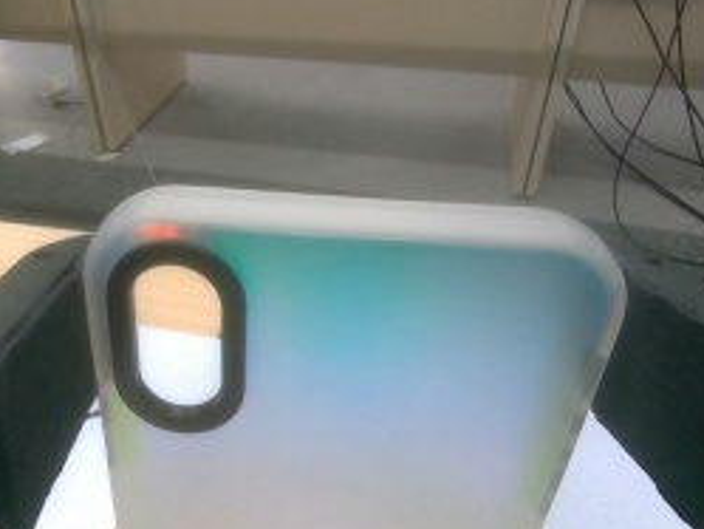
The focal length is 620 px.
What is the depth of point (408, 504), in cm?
9.1
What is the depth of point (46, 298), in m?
0.080
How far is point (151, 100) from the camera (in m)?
2.033
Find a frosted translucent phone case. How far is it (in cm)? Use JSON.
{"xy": [431, 318], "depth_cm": 7.7}
